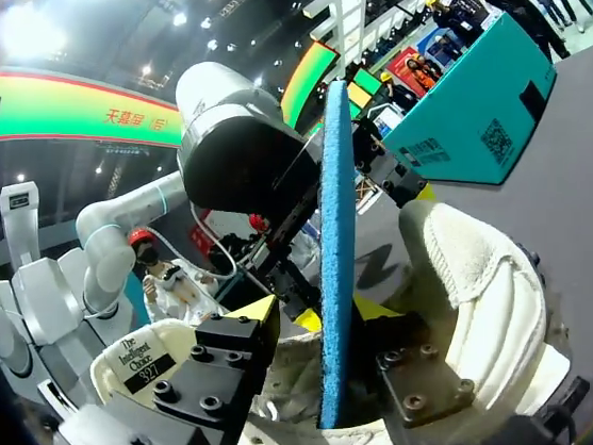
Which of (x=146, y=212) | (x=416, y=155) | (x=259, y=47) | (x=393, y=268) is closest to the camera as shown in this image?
(x=393, y=268)

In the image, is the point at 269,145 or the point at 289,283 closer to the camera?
the point at 269,145

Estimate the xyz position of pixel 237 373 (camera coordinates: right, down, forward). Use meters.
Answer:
(-0.020, 0.050, 0.061)

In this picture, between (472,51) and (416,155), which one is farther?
(416,155)

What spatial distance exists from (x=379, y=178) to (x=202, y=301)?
4.936 feet

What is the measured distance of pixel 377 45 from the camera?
5.86m

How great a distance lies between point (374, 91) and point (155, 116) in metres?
6.67

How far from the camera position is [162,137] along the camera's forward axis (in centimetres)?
488.6

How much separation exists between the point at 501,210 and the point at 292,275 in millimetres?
223

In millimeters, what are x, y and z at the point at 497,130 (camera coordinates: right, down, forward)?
(237, -109, 170)

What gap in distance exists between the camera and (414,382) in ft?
0.17

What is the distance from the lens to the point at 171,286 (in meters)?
1.28

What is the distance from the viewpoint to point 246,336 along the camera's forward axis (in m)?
0.08

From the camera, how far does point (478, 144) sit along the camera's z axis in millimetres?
184

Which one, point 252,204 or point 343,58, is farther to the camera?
point 343,58

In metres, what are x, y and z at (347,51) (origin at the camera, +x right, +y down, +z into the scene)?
(1.669, -5.988, 6.100)

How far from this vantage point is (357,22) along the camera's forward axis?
5119 millimetres

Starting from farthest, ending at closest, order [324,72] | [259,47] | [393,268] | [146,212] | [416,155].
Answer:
1. [324,72]
2. [259,47]
3. [146,212]
4. [416,155]
5. [393,268]

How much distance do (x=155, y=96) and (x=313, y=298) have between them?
643.7 centimetres

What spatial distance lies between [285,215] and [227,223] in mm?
5366

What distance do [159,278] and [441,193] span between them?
1.53 m

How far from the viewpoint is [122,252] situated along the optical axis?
39.7cm

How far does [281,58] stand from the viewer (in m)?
5.48
